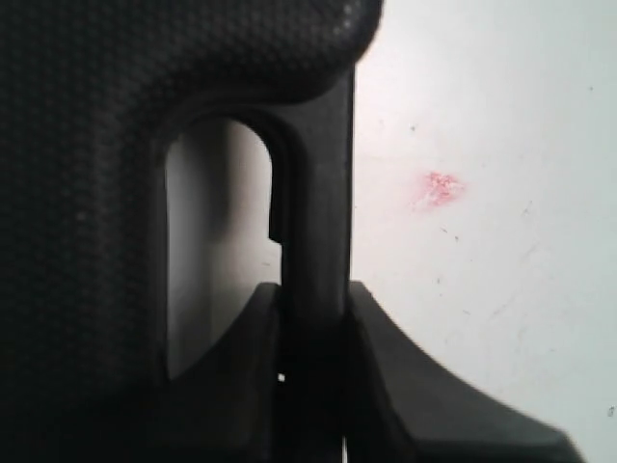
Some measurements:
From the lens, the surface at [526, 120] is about 16.5 centimetres away.
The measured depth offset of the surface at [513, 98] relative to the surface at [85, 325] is 9.5 centimetres.
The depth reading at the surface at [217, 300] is 13.7 centimetres.
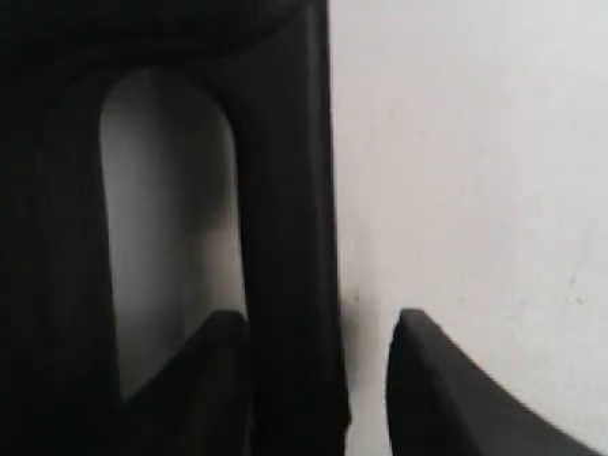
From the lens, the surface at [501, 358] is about 14.0 centimetres away.
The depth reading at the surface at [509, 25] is 12.3 centimetres.
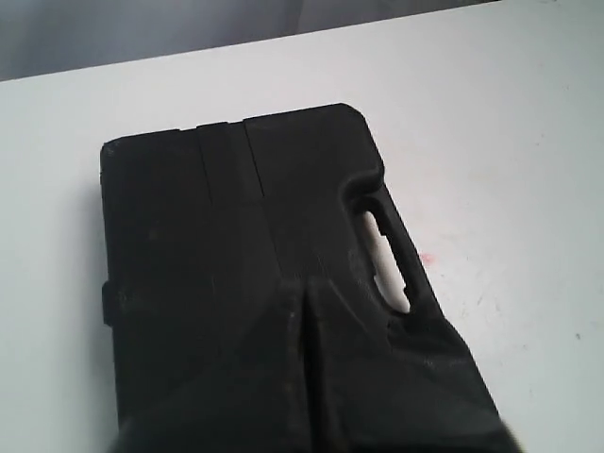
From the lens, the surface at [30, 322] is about 33.3 centimetres away.
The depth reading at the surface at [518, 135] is 44.7 centimetres.
